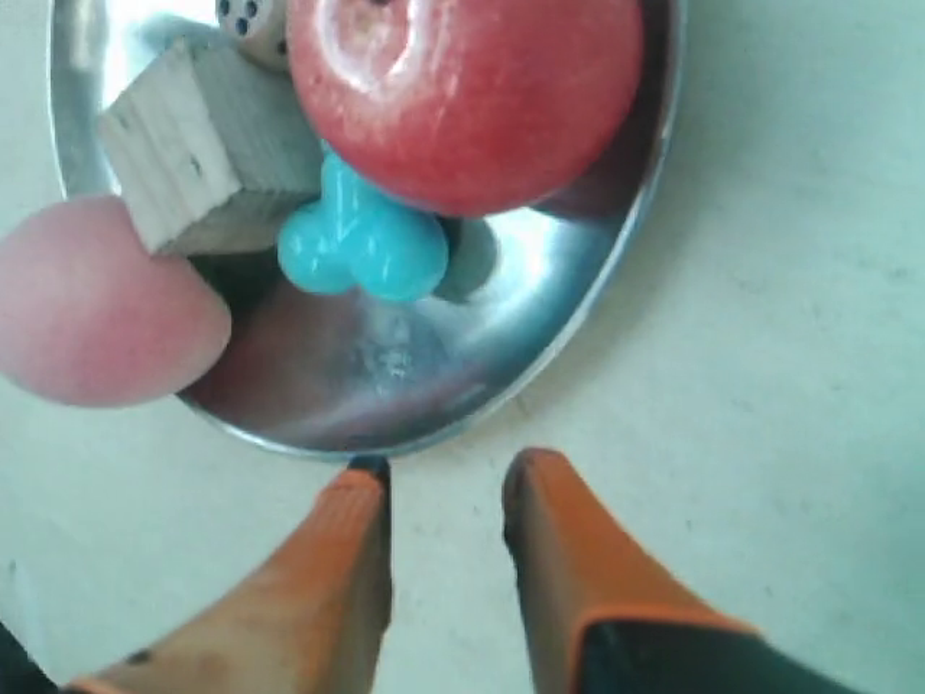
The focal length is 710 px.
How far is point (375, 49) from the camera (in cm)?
14.9
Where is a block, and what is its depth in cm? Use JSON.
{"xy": [210, 143], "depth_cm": 20.3}
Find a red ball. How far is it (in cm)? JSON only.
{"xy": [470, 107], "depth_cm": 14.7}
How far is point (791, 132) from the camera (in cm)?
17.5
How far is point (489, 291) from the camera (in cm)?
22.7
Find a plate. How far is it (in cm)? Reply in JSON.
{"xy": [351, 375], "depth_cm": 25.5}
